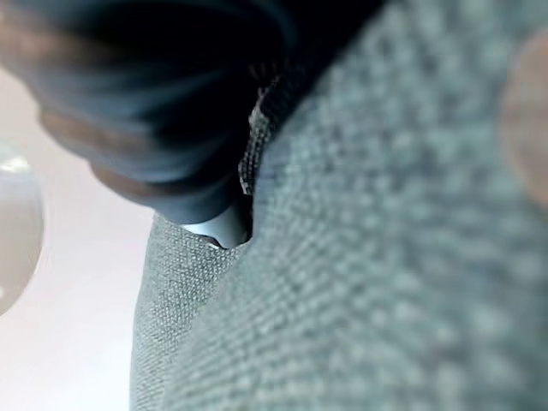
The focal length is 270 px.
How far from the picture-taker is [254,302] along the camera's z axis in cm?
8.2

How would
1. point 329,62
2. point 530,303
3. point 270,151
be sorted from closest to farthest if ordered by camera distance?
point 530,303 < point 329,62 < point 270,151

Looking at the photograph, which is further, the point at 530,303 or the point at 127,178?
the point at 127,178

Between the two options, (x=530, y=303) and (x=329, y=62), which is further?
(x=329, y=62)

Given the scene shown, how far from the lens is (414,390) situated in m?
0.044

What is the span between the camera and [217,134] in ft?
0.215

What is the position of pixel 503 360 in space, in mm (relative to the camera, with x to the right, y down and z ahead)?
(35, 21, 39)

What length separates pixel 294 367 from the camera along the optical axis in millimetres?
62

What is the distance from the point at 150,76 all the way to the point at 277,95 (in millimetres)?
47

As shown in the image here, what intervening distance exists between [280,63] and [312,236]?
0.044m

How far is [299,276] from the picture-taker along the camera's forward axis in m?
0.071

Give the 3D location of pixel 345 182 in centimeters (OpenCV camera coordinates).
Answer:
(2.0, -0.8, 6.4)

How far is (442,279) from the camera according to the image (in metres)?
0.047

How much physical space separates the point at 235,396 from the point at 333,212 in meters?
0.057

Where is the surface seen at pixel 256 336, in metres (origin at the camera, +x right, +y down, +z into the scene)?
(-0.001, 0.033, 0.076)

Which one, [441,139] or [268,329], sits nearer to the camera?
[441,139]

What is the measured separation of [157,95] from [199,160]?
0.022 meters

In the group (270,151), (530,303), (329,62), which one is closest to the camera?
(530,303)

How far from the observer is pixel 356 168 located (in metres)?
0.062

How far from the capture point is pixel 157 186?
0.247 ft

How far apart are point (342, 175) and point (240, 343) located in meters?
0.057

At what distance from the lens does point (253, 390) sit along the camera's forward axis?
2.76 inches

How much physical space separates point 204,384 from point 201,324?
0.93 inches
